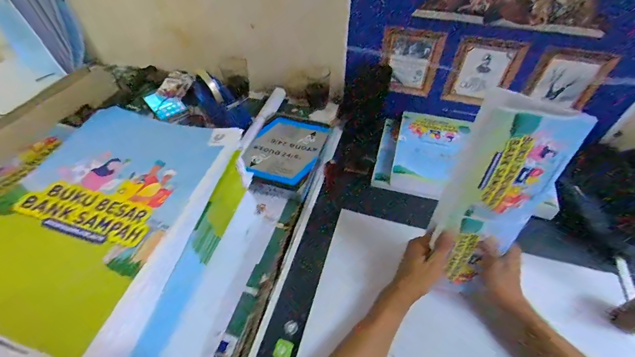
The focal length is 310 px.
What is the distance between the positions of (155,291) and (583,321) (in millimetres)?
659

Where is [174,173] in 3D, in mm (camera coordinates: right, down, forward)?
(-182, -7, 400)

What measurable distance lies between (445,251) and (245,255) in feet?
1.034

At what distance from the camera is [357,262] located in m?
0.548

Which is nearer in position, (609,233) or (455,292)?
(455,292)

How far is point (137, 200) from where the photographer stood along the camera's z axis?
37.7 centimetres

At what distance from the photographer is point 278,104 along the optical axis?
2.560 ft

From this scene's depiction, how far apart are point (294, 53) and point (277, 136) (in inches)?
8.49

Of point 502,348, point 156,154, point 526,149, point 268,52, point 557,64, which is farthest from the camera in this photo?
point 268,52

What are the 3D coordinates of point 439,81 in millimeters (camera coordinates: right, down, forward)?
(270, -214, 694)

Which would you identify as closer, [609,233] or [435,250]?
[435,250]

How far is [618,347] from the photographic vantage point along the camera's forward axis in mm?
502

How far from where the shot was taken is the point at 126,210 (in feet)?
1.210

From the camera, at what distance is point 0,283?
36.1 centimetres

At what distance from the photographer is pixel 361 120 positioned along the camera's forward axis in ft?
2.532

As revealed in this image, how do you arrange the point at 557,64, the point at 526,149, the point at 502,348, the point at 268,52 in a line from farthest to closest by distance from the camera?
1. the point at 268,52
2. the point at 557,64
3. the point at 502,348
4. the point at 526,149

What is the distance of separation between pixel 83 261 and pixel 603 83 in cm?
99.0

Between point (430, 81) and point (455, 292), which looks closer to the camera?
point (455, 292)

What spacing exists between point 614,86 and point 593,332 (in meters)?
0.493

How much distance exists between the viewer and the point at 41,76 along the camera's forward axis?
881 mm

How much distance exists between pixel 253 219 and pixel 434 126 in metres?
0.469

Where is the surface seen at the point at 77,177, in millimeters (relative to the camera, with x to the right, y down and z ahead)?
(-307, -1, 401)

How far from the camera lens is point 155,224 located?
34.5cm
